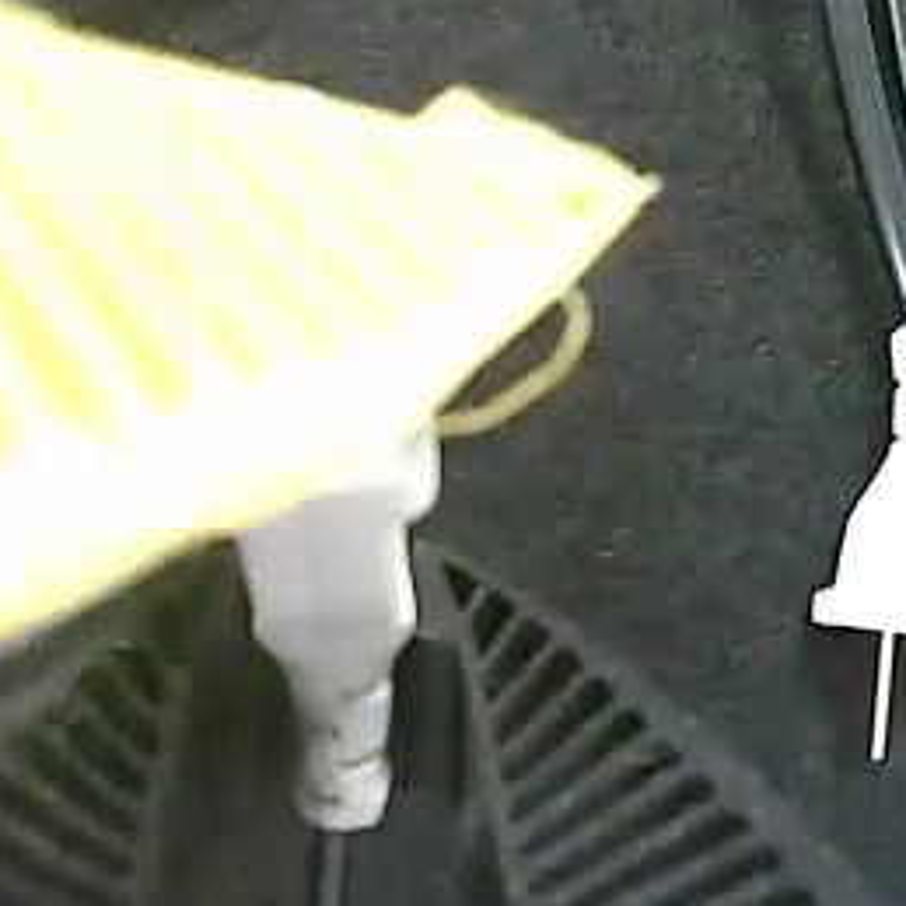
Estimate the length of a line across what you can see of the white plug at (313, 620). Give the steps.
Real span ≈ 1.1 cm
Opposite edges: (252, 610), (411, 636)
Span in the image = √((411 − 252)² + (636 − 610)²) = 161 px
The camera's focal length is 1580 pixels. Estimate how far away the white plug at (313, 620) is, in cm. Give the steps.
Depth = focal length × real span / span in the image = 1580 × 1.1 / 161 = 10.8 cm
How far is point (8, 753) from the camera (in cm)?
9.9
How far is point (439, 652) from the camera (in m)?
0.112
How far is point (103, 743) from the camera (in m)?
0.102
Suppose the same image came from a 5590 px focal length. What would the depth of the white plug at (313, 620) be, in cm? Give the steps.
Depth = focal length × real span / span in the image = 5590 × 1.1 / 161 = 38.2 cm
